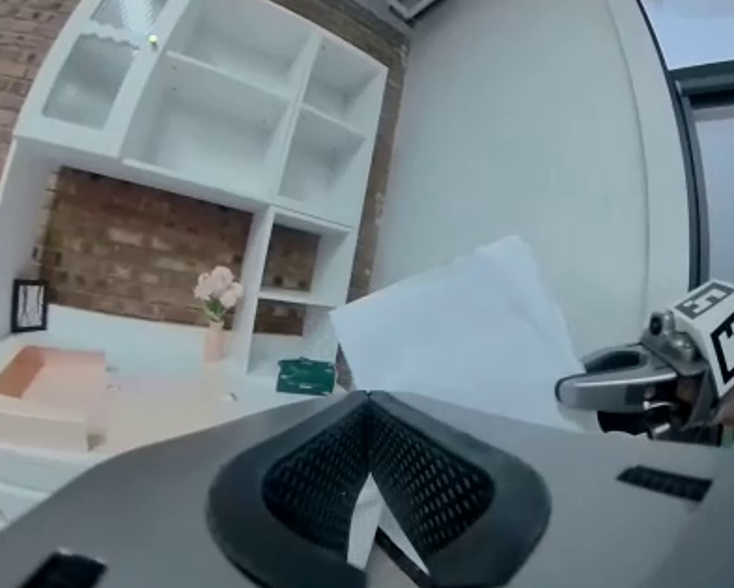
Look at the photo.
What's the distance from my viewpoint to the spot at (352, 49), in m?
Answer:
0.788 metres
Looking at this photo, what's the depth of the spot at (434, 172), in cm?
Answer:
109.6 centimetres
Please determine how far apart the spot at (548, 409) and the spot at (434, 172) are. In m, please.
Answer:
1.073 metres
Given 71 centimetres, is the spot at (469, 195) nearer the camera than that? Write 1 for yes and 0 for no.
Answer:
0
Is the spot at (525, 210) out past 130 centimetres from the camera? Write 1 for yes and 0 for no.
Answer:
0
